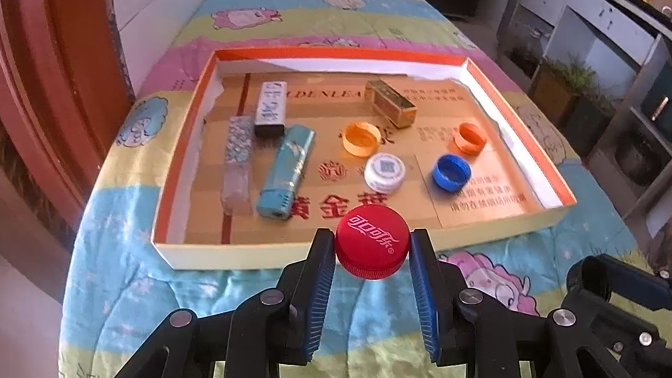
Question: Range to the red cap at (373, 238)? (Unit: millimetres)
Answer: 116 mm

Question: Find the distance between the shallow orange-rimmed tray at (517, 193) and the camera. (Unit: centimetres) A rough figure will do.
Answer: 25 cm

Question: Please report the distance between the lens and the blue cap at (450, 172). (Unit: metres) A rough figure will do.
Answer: 0.25 m

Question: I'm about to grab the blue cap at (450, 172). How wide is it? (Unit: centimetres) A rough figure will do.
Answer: 3 cm

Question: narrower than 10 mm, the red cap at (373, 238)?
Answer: no

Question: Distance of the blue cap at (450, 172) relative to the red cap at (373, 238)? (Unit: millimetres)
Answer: 148 mm

